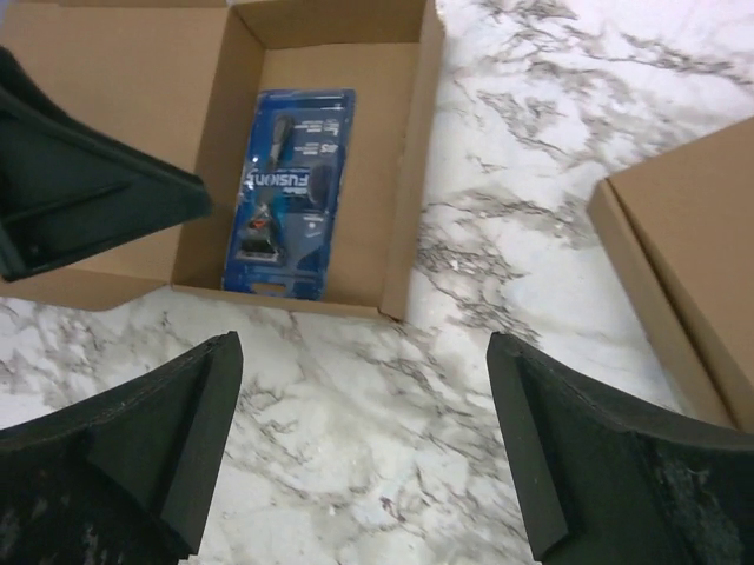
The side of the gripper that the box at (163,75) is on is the left.
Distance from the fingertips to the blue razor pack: 11.3 inches.
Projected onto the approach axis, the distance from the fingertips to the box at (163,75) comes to 12.8 inches.
